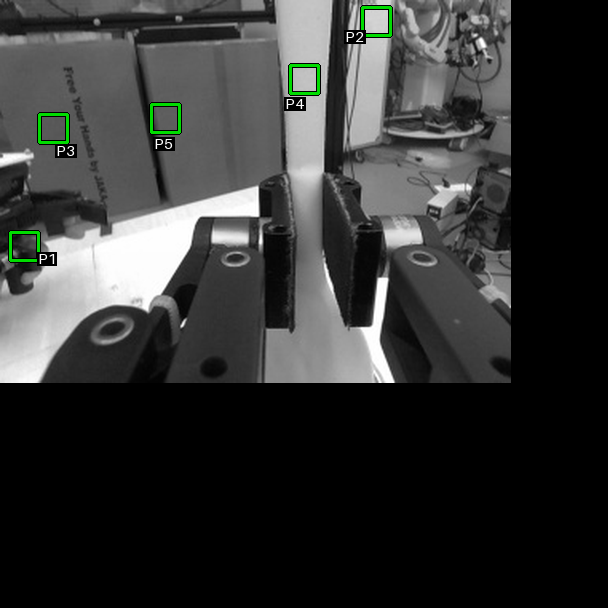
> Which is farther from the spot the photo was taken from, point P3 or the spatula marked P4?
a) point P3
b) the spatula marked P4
a
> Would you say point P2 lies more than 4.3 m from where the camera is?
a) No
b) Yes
a
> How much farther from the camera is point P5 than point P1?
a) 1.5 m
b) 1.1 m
a
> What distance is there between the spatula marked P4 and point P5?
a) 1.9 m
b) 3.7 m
a
